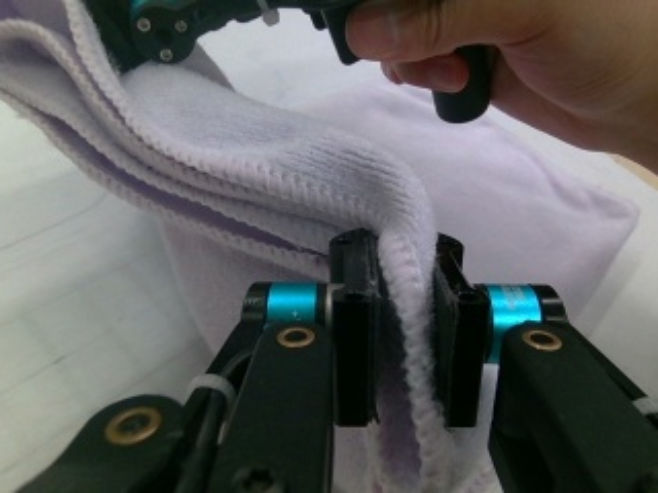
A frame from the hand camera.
### what is distance of the towel at 397,288 to the camera
I need it in inches.
3.4

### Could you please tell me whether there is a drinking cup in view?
No, there is no drinking cup in view.

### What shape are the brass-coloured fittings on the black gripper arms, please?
Round, like rings.

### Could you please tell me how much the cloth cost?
Sorry, I can't tell.

### Estimate the distance between the camera and the spot at 330,101. I need it in inches.
11.9

### In the actual world, the towel at 397,288 is how far from the spot at 385,50? I need it in inches.
3.4

